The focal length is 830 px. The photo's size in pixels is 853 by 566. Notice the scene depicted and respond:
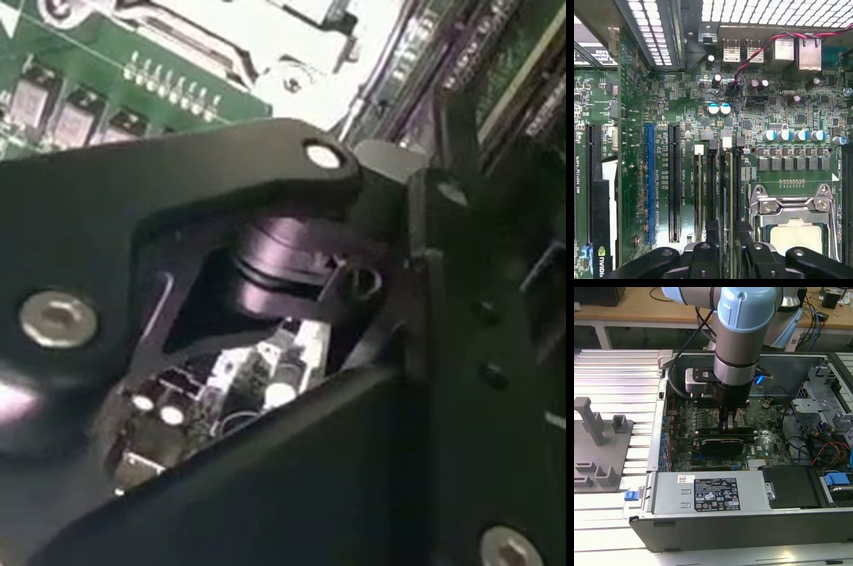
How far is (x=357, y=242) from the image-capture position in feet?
0.377

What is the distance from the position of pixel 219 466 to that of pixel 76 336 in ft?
0.053

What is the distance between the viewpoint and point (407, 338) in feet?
0.308

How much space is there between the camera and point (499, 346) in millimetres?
89

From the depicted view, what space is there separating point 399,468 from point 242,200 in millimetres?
39

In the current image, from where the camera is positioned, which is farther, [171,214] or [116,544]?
[171,214]

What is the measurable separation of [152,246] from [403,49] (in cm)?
9.6

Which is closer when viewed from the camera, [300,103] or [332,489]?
[332,489]

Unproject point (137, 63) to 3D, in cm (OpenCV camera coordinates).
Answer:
(-3.1, -4.8, 18.4)

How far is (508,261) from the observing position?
109mm

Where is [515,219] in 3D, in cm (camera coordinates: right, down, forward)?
(3.7, -1.0, 13.1)

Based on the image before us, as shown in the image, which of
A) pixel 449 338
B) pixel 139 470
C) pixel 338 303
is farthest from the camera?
pixel 139 470

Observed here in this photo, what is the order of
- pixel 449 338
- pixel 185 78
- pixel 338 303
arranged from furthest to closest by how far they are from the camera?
pixel 185 78 > pixel 338 303 > pixel 449 338

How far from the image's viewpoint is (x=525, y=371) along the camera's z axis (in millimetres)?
87

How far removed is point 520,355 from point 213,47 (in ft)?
0.359

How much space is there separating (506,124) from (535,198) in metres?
0.038

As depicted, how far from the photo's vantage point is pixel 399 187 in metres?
0.126

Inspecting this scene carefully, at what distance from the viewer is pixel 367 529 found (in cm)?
7.1

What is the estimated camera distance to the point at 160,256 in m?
0.093

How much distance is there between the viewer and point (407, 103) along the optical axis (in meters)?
0.173

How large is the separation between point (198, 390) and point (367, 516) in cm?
16.0

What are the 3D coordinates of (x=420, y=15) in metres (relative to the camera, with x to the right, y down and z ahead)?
(0.027, -0.054, 0.161)
